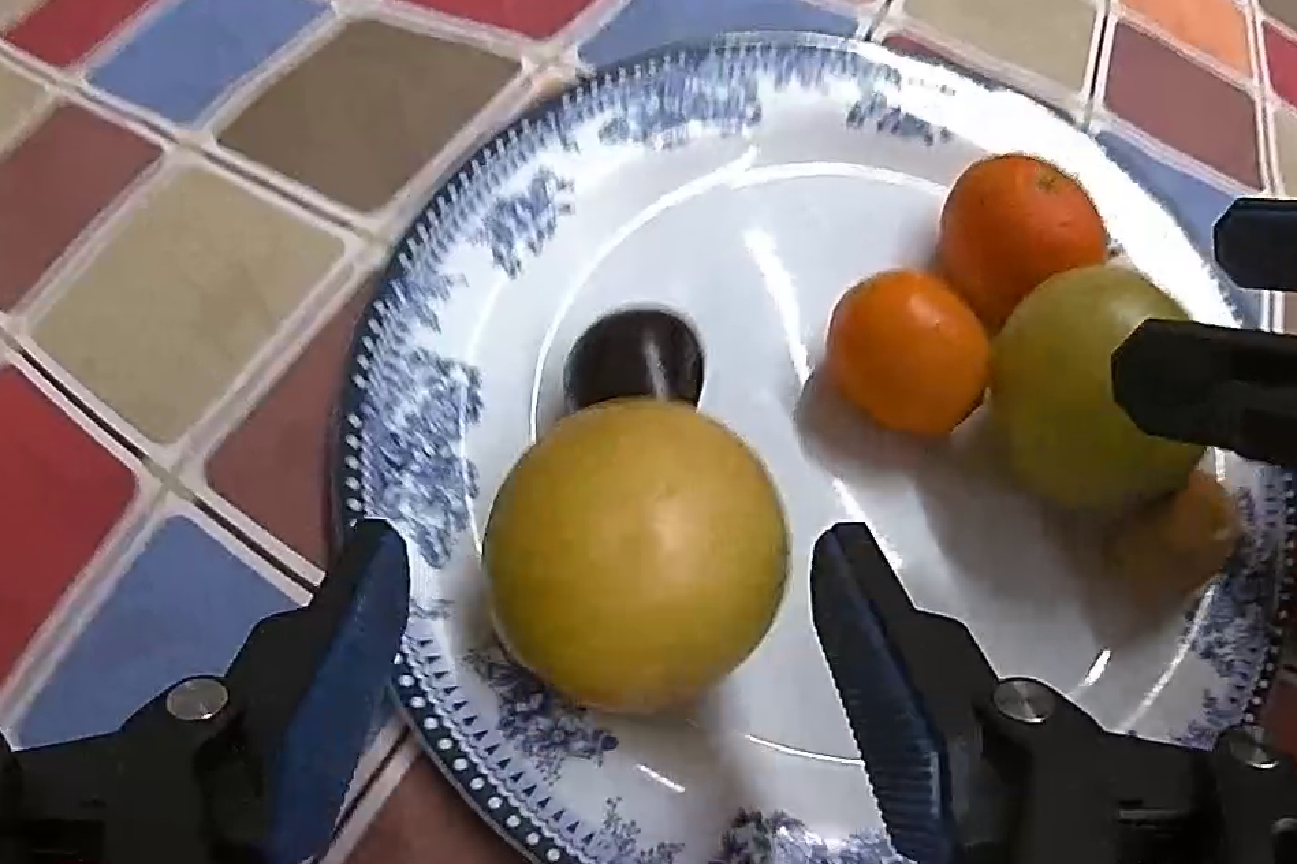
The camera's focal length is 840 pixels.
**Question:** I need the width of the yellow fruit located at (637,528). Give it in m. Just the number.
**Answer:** 0.045

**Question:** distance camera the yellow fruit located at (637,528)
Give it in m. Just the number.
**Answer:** 0.113

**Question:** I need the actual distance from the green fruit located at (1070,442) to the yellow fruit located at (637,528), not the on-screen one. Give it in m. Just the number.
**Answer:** 0.081

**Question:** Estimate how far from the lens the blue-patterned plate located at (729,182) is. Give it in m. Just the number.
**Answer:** 0.202

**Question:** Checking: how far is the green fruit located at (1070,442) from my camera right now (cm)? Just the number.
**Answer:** 13.2

